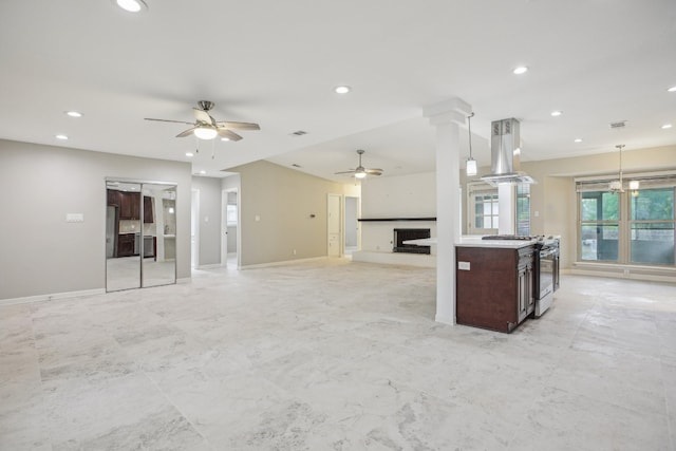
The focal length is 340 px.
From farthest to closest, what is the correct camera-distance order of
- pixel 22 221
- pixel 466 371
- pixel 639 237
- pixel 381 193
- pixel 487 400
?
pixel 381 193 > pixel 639 237 > pixel 22 221 > pixel 466 371 > pixel 487 400

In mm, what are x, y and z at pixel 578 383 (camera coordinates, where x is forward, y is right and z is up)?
(2361, 1688, -1113)

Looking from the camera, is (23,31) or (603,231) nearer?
(23,31)

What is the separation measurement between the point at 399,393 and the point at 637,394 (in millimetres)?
1562

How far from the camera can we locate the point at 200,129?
348cm

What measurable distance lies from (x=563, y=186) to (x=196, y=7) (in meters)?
7.91

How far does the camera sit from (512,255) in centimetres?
342

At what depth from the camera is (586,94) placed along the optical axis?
3521mm

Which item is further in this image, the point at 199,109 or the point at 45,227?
the point at 45,227

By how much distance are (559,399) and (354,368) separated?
4.52ft

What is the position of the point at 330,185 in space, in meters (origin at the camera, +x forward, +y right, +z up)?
(10.67, -0.25, 1.27)

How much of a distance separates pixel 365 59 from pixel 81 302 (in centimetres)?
522

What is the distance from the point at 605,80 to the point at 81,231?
7.17 metres

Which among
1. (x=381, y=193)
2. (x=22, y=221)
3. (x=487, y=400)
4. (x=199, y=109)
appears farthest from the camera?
(x=381, y=193)

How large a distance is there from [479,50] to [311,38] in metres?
1.27

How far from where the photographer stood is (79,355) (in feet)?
9.74

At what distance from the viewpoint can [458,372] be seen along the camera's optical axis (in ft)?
8.38

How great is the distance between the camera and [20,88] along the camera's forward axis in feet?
10.1

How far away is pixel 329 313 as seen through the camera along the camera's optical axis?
4258 mm

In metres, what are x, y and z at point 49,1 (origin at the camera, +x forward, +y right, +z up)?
(1.92, -1.65, 1.28)

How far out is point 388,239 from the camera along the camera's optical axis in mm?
9781

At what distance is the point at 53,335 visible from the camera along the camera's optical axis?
11.5ft
